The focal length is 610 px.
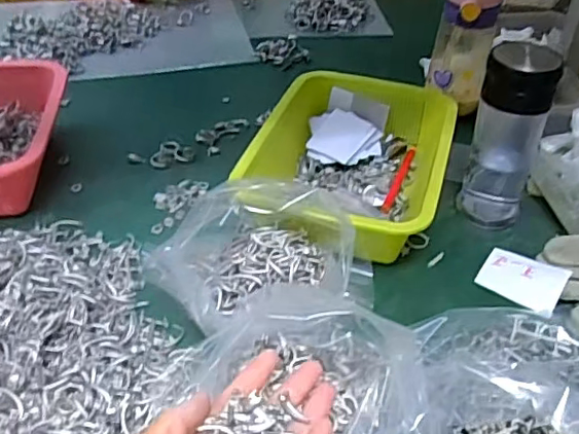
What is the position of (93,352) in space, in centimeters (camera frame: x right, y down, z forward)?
(-15.1, 10.5, 48.3)

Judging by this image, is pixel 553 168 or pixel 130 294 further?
pixel 553 168

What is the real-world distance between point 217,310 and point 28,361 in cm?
14.2

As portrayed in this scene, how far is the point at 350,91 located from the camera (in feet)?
2.401

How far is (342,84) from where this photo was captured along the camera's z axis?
2.402 ft

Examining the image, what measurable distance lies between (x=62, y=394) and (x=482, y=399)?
30.1cm

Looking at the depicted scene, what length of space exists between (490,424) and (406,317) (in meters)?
0.138

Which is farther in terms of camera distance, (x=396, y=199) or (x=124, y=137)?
(x=124, y=137)

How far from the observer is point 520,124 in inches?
23.81

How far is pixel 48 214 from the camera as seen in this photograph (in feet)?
2.119

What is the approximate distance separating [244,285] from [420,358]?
15.4 centimetres

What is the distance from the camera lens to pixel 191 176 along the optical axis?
691mm

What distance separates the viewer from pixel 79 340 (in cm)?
48.5

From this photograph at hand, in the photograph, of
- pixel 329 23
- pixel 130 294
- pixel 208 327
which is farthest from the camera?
pixel 329 23

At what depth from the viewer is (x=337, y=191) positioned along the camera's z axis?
0.658 m

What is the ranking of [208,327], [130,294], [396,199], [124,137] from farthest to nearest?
[124,137]
[396,199]
[130,294]
[208,327]

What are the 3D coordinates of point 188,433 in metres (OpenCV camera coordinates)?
(-0.047, 0.100, 0.287)

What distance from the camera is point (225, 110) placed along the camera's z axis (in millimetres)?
793

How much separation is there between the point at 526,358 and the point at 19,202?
0.501 m

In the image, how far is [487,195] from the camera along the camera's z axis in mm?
617

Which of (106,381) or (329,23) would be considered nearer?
(106,381)

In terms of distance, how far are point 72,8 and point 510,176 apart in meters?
0.741

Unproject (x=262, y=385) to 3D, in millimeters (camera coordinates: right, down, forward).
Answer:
(-14, 87, 319)
